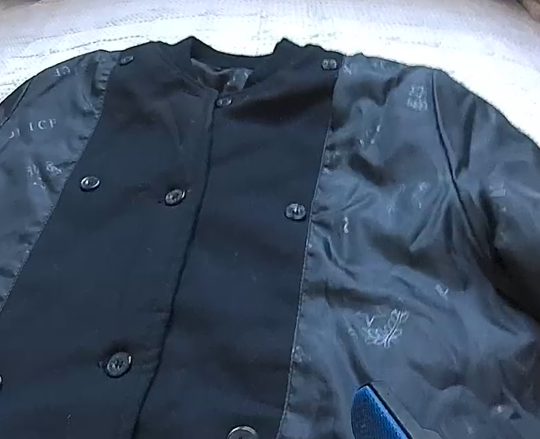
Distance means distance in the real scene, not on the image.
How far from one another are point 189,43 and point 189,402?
0.349 m

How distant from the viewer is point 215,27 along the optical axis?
1.607 ft

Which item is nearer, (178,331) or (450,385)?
(450,385)

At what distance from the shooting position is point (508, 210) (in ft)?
0.689

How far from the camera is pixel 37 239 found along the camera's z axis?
9.86 inches

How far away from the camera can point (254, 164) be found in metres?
0.306

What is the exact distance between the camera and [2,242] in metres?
0.245

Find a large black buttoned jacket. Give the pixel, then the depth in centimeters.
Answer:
(211, 288), 23.0 centimeters

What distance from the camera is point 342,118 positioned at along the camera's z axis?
1.061 feet

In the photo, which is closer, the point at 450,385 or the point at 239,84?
the point at 450,385

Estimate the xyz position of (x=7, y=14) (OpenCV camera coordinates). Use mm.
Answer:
(-463, -409, 622)

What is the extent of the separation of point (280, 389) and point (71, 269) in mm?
145

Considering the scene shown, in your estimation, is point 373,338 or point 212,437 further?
point 373,338

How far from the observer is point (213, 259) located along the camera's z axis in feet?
0.804

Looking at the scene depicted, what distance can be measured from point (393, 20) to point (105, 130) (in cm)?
38.9

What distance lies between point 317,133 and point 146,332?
19.9 centimetres

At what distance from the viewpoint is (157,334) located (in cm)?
20.9

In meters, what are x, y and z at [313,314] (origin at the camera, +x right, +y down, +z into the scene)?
(0.023, 0.048, 0.215)
